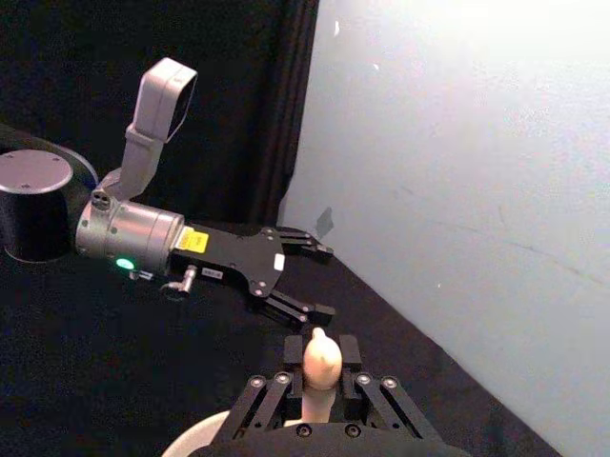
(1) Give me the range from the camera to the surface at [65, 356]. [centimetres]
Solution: 35.3 cm
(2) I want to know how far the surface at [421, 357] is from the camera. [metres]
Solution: 0.481 m
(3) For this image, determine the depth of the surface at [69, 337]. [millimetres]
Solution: 377 mm
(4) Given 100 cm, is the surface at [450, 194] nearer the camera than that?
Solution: yes
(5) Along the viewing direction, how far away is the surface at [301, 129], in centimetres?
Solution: 93.9 cm
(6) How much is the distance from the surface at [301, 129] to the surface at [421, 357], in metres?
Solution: 0.637 m
